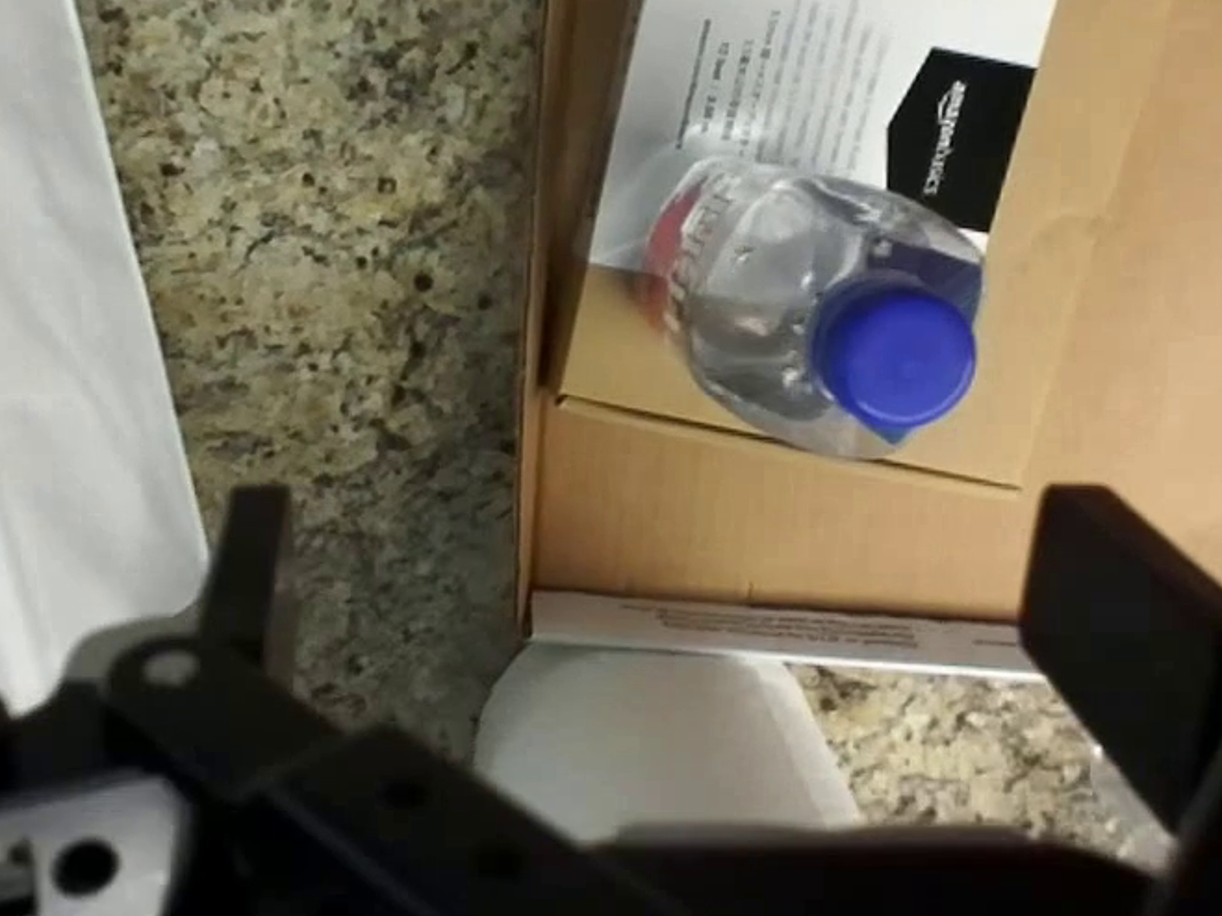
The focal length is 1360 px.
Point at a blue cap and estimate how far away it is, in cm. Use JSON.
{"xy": [891, 332], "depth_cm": 27.8}
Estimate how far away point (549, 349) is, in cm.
47.6
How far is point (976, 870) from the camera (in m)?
0.094
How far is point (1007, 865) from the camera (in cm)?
9.4
